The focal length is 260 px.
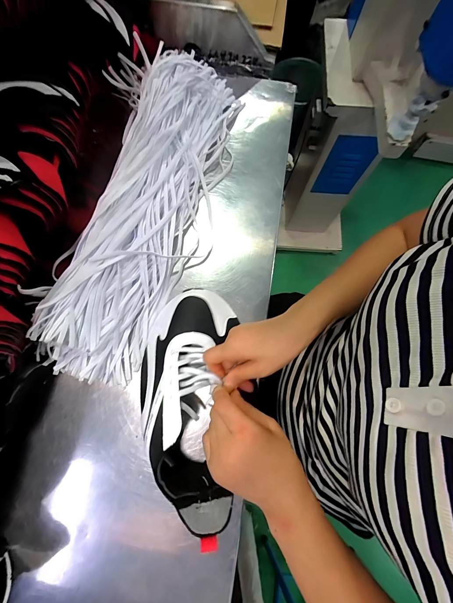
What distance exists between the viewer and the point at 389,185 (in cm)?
129.5

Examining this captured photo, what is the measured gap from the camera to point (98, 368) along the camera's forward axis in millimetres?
353

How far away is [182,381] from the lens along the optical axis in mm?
316

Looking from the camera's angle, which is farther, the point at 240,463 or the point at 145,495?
the point at 145,495

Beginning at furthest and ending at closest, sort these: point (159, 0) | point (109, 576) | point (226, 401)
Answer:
point (159, 0)
point (109, 576)
point (226, 401)

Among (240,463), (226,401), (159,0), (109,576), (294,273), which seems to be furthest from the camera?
(294,273)

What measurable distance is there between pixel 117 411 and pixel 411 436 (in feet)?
1.11

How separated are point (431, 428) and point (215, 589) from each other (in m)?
0.34

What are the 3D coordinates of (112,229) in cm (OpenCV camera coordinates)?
(-15.5, -9.9, 35.7)

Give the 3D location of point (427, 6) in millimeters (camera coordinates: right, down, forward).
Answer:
(387, -568, 500)

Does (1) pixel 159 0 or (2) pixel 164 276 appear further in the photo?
(1) pixel 159 0

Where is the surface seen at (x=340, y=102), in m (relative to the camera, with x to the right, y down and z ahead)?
(0.275, -0.483, 0.630)

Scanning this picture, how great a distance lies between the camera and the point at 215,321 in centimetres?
36.8

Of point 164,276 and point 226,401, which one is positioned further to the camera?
point 164,276

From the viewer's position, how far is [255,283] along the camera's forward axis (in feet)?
1.32

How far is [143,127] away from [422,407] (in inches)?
19.16

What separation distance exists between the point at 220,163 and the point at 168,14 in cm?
29.2

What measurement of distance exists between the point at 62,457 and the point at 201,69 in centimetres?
63.1

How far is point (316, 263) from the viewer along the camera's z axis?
125.1 centimetres

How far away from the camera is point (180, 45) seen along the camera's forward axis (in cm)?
51.3

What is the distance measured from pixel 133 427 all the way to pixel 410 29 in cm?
91.0

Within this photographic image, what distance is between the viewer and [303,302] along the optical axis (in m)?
0.32

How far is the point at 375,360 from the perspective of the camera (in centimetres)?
21.7
